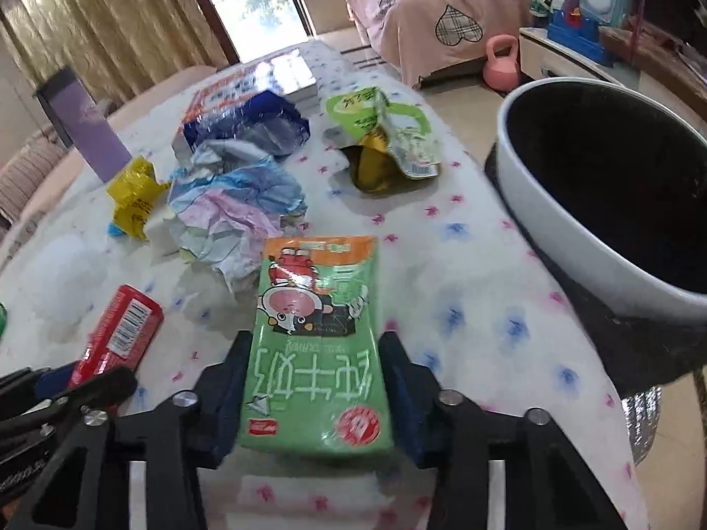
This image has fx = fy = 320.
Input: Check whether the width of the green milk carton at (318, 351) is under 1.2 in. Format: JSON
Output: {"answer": false}
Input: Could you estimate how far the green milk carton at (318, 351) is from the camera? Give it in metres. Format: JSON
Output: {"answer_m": 0.100}
